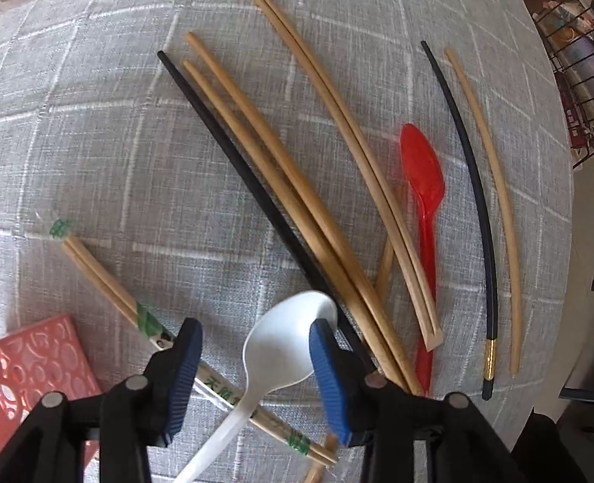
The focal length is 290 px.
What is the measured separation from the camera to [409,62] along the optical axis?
0.454ft

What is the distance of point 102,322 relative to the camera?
10.8 centimetres

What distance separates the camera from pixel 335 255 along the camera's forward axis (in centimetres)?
11.9

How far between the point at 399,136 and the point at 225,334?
126mm

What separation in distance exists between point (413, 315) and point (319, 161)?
88 mm

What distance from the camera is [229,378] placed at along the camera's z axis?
0.120m

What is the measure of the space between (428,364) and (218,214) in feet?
0.438

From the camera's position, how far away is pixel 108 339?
108 mm

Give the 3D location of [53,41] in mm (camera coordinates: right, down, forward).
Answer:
(-141, -128, 98)

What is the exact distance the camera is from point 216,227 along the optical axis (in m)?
0.119

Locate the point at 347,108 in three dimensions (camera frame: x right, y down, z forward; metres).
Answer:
(0.026, -0.063, 0.130)

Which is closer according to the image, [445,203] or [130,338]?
[130,338]

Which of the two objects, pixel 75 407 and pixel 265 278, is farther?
pixel 265 278

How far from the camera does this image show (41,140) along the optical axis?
100 mm

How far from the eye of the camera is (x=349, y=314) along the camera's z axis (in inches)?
5.09

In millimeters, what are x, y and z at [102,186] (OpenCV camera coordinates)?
(-86, -26, 108)

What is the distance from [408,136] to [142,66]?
0.454ft

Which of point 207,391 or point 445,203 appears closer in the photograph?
point 207,391

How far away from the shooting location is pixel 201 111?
0.382 ft

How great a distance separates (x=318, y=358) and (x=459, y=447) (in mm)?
58

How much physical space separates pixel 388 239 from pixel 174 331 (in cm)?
10.6
